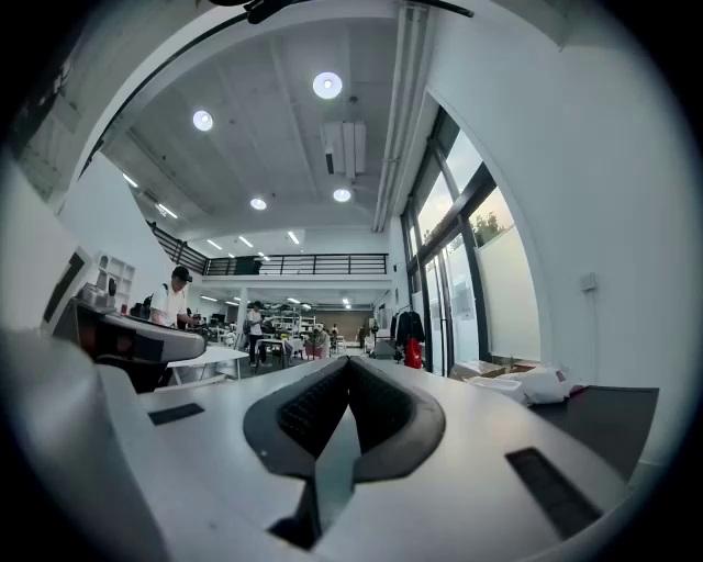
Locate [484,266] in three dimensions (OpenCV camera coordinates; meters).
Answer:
(1.552, -0.077, 1.612)

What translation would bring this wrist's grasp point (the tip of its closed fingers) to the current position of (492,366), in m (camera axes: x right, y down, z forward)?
(1.287, 0.790, 1.000)

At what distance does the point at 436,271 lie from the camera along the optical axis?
8.936ft

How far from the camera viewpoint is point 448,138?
2.05m

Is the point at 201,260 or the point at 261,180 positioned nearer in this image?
the point at 261,180

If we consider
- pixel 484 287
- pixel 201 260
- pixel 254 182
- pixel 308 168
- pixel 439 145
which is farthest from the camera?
pixel 201 260

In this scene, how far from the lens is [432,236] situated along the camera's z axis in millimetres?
2713

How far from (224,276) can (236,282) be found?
0.71 metres

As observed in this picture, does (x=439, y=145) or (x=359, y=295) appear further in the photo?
(x=359, y=295)

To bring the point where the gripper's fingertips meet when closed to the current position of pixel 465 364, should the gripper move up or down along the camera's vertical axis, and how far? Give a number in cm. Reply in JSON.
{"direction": "down", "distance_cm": 84.2}

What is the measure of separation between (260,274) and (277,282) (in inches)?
29.42

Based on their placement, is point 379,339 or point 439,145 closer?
point 439,145

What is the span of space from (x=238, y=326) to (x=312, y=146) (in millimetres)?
6173

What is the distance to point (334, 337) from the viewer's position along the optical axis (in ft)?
21.64

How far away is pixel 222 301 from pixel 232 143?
20.823 ft

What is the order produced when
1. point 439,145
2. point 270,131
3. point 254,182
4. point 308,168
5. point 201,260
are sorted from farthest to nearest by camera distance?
point 201,260 → point 254,182 → point 308,168 → point 270,131 → point 439,145

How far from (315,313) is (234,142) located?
6.83 metres

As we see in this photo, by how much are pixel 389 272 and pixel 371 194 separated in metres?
2.73

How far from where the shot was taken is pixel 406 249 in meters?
4.55

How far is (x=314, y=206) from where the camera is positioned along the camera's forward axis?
5.96 meters

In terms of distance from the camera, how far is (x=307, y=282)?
5.43 meters

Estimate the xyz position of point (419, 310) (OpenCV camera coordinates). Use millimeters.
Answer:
(1586, 866, 3638)

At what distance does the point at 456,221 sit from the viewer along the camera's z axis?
2078 millimetres

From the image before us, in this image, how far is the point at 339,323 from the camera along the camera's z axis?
6.75m

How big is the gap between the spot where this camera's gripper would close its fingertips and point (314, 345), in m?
5.96

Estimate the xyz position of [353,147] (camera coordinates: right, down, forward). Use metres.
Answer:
(0.058, -3.075, 3.498)

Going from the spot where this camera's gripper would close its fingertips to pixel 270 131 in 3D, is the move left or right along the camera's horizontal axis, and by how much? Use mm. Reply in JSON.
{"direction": "left", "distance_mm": 2079}
